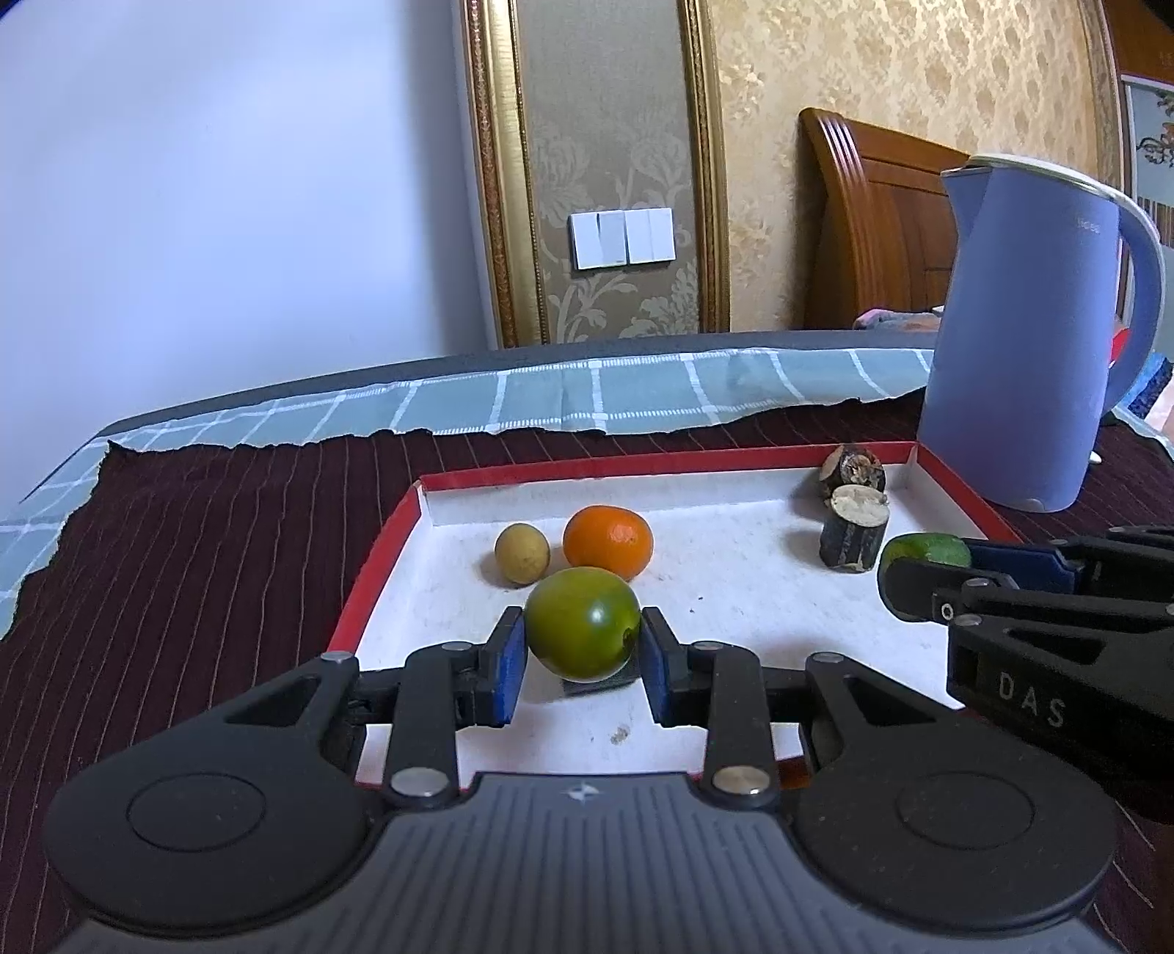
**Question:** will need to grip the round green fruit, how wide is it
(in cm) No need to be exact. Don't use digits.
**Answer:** three centimetres

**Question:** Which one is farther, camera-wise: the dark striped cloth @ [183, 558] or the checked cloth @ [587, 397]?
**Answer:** the checked cloth

